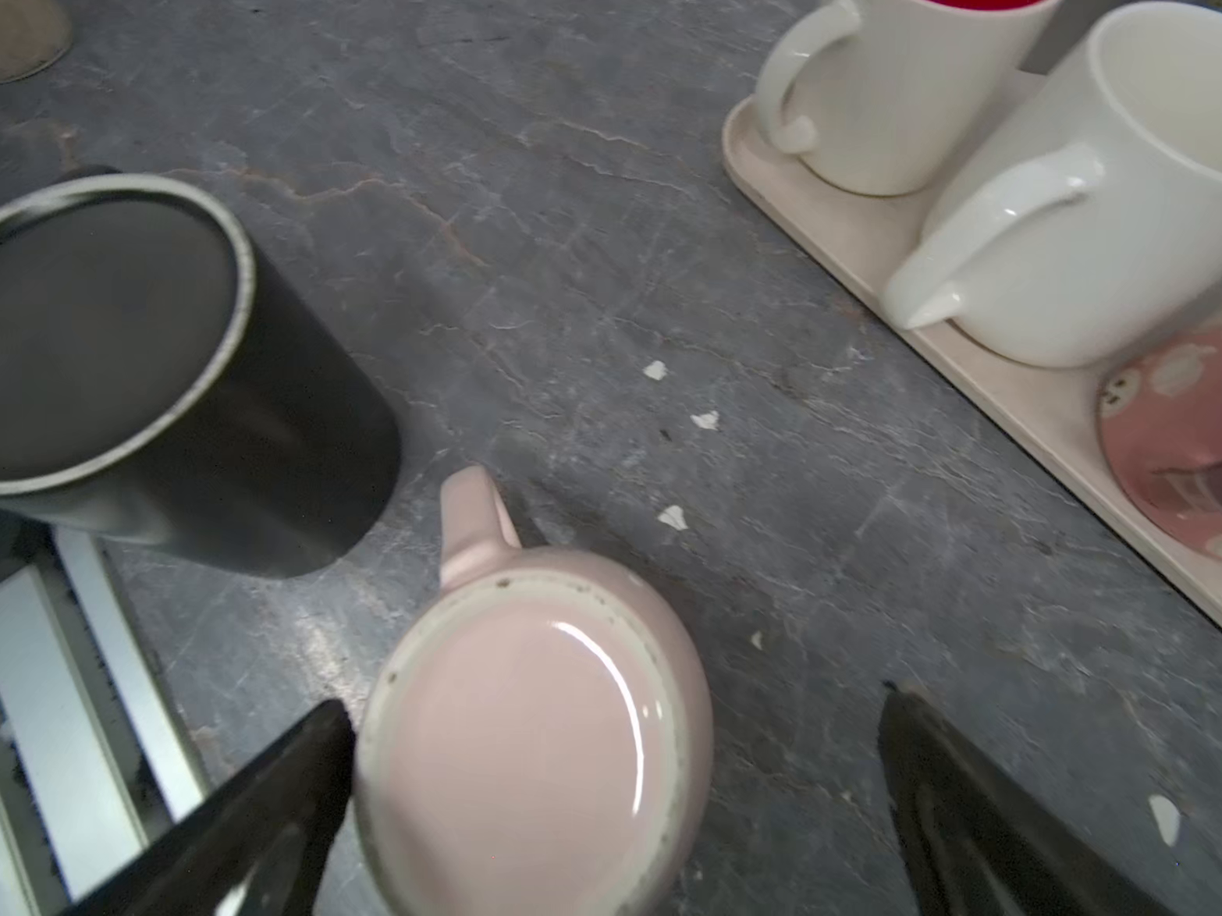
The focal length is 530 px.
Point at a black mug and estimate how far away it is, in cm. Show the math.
Location: (109, 381)
Edge pixels: (101, 534), (193, 187)
Apparent span = √((193 − 101)² + (534 − 187)²) = 359 px
Physical span ≈ 8.1 cm
Depth = focal length × physical span / apparent span = 530 × 8.1 / 359 = 12.0 cm
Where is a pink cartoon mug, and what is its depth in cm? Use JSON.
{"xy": [531, 787], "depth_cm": 8.1}
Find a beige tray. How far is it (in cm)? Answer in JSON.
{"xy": [1056, 410], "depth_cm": 21.9}
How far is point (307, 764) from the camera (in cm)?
8.2
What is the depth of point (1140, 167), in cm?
15.3
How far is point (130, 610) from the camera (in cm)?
18.6
